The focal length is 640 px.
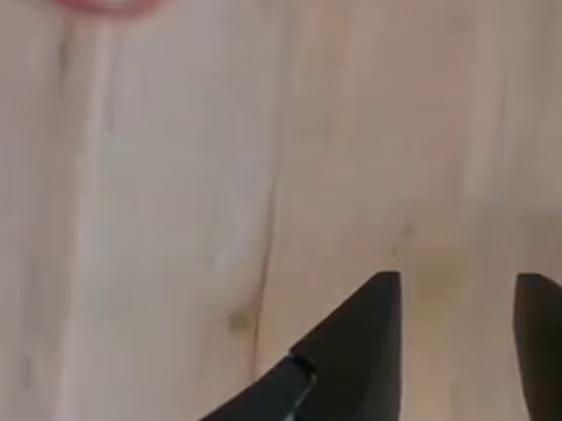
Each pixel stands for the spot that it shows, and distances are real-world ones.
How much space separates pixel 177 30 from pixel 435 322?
0.092m

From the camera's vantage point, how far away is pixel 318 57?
151mm

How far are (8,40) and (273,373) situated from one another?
0.128 metres

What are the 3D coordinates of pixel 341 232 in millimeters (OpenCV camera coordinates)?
(14, 5, 148)

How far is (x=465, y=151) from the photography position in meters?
0.143

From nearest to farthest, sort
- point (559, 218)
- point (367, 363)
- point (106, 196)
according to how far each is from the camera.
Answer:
point (367, 363), point (559, 218), point (106, 196)

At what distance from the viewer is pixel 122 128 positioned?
0.160 m

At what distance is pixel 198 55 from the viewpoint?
6.19 inches

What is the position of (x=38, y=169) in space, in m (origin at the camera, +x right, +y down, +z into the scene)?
(-0.055, -0.010, 0.164)

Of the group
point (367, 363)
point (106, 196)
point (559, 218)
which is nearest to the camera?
point (367, 363)

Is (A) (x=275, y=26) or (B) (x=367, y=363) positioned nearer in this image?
(B) (x=367, y=363)

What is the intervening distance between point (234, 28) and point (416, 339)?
0.085m

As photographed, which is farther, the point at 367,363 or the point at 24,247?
the point at 24,247

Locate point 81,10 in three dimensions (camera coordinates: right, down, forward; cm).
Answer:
(-4.6, -4.8, 16.4)

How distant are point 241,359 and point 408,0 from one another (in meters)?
0.092

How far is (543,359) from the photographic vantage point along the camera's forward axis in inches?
3.52

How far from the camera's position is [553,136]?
139 millimetres

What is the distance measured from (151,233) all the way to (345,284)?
4.7 centimetres

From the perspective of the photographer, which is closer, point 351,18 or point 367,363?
point 367,363

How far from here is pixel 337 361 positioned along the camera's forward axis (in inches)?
2.90

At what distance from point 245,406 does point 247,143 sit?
0.315ft

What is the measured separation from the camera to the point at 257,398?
6.6 cm

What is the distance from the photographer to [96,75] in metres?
0.162
